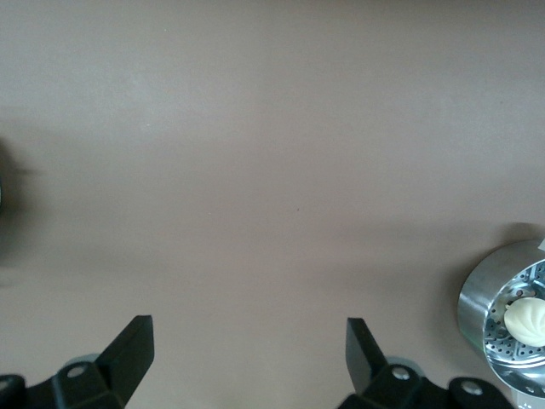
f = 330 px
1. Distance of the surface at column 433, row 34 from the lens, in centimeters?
49.9 centimeters.
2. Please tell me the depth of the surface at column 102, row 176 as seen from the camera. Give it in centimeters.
54.7 centimeters.
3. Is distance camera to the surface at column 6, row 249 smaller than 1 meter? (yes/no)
Yes.
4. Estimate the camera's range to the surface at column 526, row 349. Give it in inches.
22.7 inches.
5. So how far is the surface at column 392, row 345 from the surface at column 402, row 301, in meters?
0.086 meters.
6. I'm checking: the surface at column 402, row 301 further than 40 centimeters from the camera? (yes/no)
Yes.
